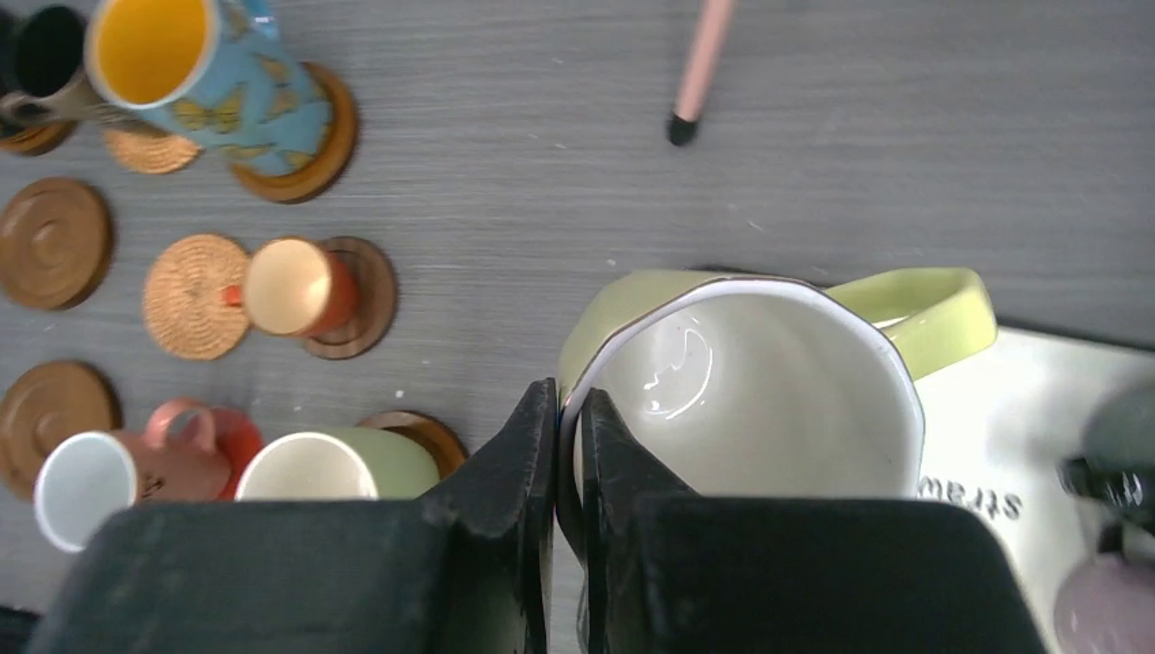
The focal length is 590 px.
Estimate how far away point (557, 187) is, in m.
0.409
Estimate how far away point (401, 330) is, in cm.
41.8
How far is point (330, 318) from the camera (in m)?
0.377
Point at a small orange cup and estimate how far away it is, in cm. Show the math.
Position in the image: (298, 296)
Edges: (253, 256), (337, 326)
Apparent size = √((337 − 253)² + (326 − 256)²) = 109 px
Physical size ≈ 6.9 cm
Depth = focal length × physical size ÷ apparent size = 590 × 6.9 ÷ 109 = 37.3 cm
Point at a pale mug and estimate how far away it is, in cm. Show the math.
Position in the image: (334, 462)
Edges: (249, 463), (435, 463)
Apparent size = 435 − 249 = 186 px
Physical size ≈ 10.6 cm
Depth = focal length × physical size ÷ apparent size = 590 × 10.6 ÷ 186 = 33.6 cm
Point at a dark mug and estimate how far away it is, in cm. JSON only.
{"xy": [49, 96], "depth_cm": 39.2}
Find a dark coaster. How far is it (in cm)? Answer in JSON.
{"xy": [354, 337], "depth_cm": 41.6}
